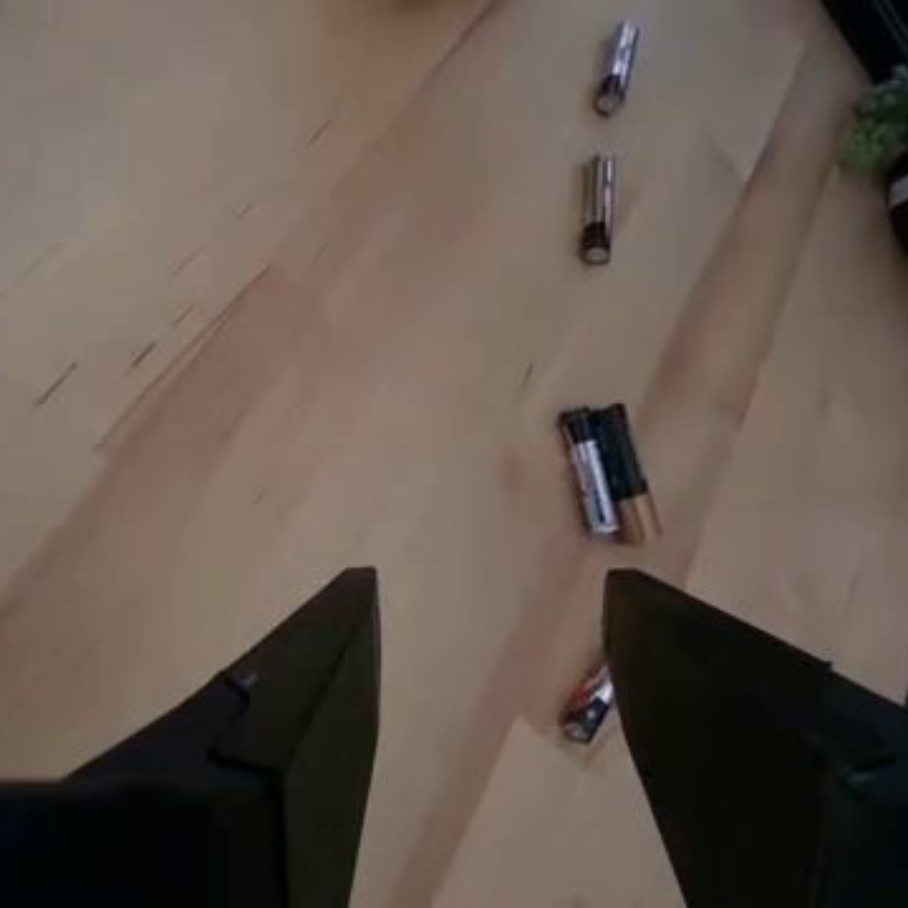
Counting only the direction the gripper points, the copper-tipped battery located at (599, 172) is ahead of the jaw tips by 229 millimetres.
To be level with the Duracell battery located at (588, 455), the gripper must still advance 161 millimetres.
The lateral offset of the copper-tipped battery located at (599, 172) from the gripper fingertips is 58 millimetres right.
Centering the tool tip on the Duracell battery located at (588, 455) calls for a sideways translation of 47 millimetres right.
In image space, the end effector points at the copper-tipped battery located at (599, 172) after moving up.
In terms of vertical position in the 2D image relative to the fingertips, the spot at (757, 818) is further down.
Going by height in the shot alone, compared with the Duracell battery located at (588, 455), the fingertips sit lower.
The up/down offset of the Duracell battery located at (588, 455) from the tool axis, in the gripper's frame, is 36 millimetres down.
